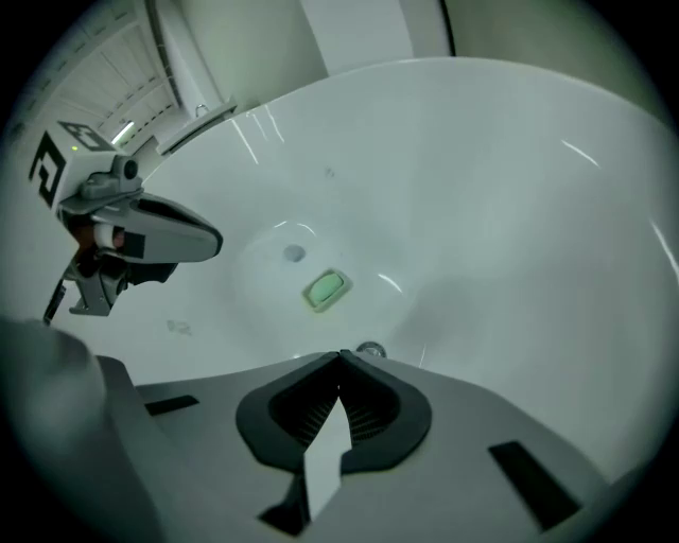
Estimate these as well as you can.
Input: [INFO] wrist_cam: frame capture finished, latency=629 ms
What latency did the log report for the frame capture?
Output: 629 ms
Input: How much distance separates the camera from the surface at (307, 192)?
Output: 45.7 centimetres.
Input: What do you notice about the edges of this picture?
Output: The corners are dark and the view is curved, as with a fisheye lens.
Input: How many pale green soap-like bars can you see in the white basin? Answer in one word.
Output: One
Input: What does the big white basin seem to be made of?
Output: It seems to be made of a smooth, glossy material such as ceramic or acrylic.
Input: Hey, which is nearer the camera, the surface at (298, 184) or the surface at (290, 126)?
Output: The surface at (290, 126).
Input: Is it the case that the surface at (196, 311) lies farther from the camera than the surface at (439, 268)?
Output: Yes.
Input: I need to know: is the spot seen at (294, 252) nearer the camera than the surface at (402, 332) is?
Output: No.
